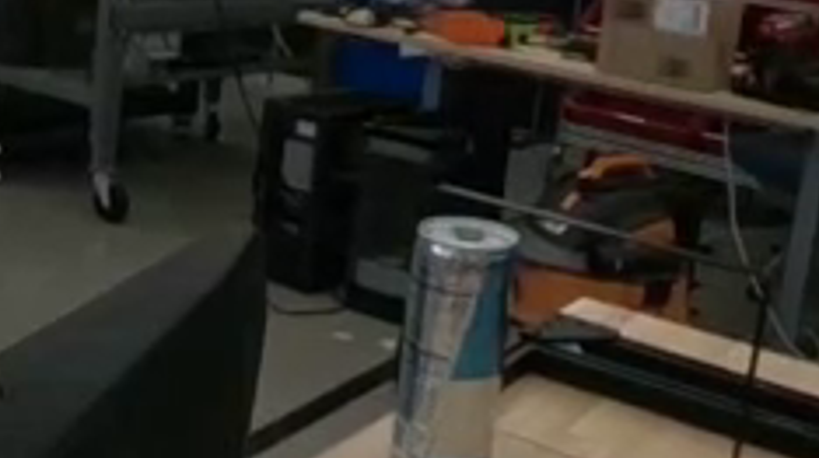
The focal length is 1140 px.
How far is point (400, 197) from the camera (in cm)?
323.0
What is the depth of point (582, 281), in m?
2.764
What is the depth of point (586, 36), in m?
3.429
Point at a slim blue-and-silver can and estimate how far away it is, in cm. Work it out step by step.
Location: (470, 246)
Opposite edges: (400, 348), (497, 361)
Size in pixels = √((497 - 400)² + (361 - 348)²) = 98 px
Physical size ≈ 5.0 cm
Distance from the camera = focal length · physical size / size in pixels = 1140 · 5.0 / 98 = 58.2 cm
